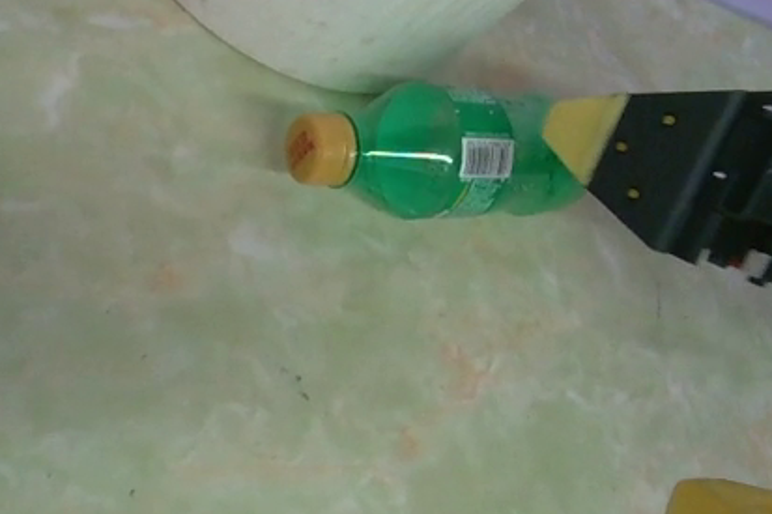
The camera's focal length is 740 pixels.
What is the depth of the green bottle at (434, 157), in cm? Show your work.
Physical size ≈ 5.6 cm
Endpoints: (434, 86), (434, 215)
Size in the image = 215 - 86 = 129 px
Depth = focal length * physical size / size in the image = 740 * 5.6 / 129 = 32.1 cm
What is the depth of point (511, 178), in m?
0.33
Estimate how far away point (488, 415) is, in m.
0.33
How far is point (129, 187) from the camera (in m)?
0.29
